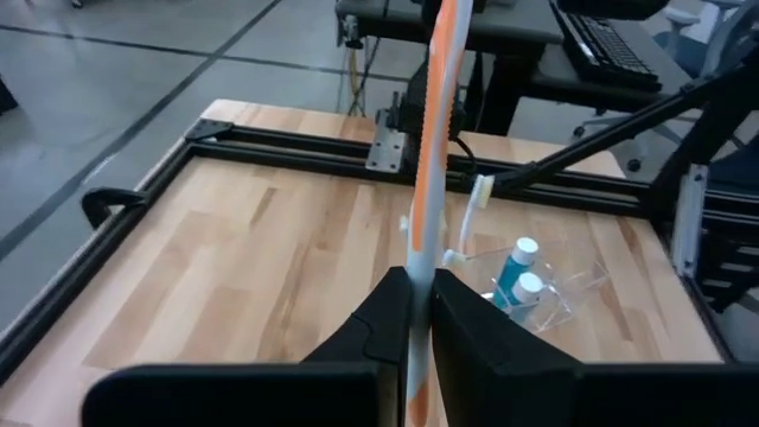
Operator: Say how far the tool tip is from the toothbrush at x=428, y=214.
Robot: 2.9 cm
